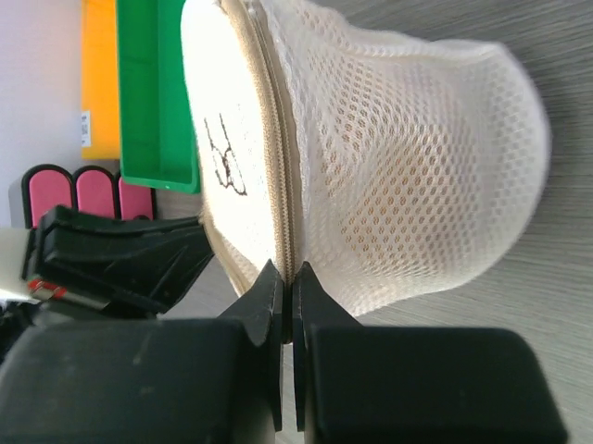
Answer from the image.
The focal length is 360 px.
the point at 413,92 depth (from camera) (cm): 15.7
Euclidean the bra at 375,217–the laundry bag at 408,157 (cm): 2.9
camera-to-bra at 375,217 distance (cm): 15.0
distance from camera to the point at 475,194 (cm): 16.9
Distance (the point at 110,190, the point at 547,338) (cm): 57.7
